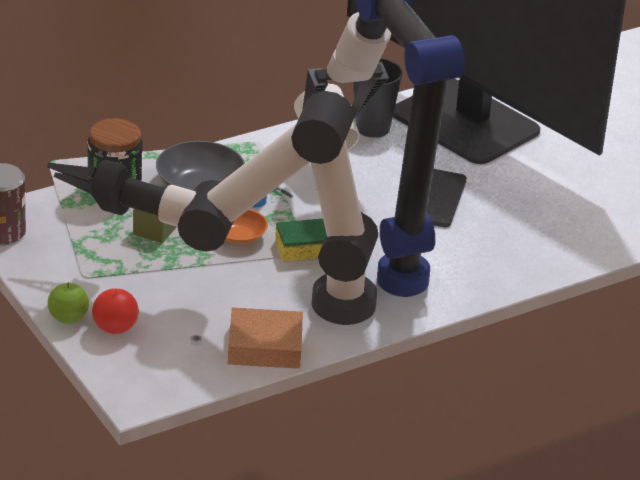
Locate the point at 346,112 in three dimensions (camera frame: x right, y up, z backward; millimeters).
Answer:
(38, 185, -3487)

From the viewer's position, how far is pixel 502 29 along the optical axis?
3.947 metres

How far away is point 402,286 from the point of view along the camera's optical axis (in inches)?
144.86

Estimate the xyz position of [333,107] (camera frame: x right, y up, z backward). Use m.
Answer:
(0.019, 0.191, -3.471)

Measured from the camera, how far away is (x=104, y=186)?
357.3 cm

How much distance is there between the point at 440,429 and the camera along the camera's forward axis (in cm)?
471.3

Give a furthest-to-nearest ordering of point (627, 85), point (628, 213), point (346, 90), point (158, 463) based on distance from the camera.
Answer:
point (346, 90)
point (158, 463)
point (627, 85)
point (628, 213)

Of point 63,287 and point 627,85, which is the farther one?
point 627,85

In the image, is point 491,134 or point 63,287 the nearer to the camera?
point 63,287

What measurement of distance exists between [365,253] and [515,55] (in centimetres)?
56.8

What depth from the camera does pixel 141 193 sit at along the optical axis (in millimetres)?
3589

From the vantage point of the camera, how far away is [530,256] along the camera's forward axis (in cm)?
380.2

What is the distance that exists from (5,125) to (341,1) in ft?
3.299

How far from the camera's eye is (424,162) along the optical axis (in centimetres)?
355.0

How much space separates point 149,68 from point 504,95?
6.162 ft

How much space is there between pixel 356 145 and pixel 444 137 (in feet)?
0.492

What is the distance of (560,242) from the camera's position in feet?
12.590
